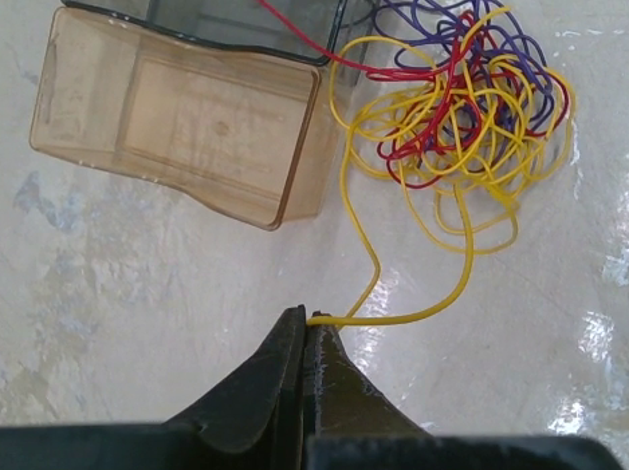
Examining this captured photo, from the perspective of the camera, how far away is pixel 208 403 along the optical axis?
0.085 m

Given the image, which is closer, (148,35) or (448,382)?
(448,382)

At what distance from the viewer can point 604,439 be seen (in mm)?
266

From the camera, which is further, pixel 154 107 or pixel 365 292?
pixel 154 107

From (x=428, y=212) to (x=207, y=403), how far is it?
226 millimetres

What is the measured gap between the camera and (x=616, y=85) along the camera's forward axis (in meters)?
0.257

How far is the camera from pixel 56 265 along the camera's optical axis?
1.247ft

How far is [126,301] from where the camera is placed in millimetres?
362

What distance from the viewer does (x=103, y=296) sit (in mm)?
368

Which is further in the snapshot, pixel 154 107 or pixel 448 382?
pixel 154 107

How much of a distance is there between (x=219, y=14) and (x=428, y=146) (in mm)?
165

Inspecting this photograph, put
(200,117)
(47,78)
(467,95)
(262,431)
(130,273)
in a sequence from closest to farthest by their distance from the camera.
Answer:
(262,431), (467,95), (47,78), (200,117), (130,273)

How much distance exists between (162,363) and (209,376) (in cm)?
3.6

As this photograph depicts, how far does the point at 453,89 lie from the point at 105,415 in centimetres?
31.8

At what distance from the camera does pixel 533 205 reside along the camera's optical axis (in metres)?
0.273

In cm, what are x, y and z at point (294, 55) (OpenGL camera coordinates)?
(-0.9, 8.4, -24.5)

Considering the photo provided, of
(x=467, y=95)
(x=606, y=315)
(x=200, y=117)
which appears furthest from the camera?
(x=200, y=117)

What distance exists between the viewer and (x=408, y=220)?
29.6 cm

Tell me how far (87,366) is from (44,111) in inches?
7.10

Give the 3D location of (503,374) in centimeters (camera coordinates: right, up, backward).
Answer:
(10.4, -7.7, -28.2)

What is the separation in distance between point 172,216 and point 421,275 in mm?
166

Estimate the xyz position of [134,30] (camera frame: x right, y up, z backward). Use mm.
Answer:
(-101, 116, -298)

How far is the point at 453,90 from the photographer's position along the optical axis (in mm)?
237
